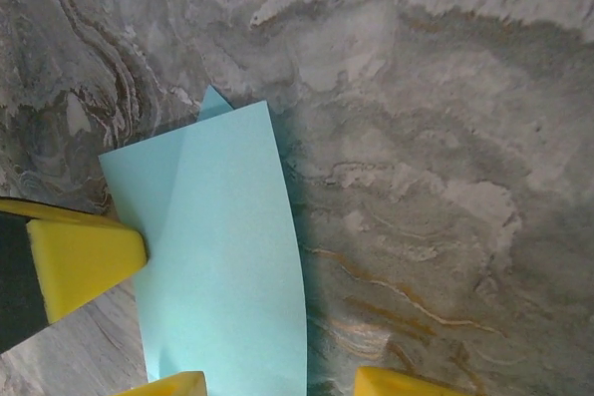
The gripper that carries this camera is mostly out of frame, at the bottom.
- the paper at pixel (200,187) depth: 124 millimeters
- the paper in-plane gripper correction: 25 millimeters to the left; 34 millimeters up
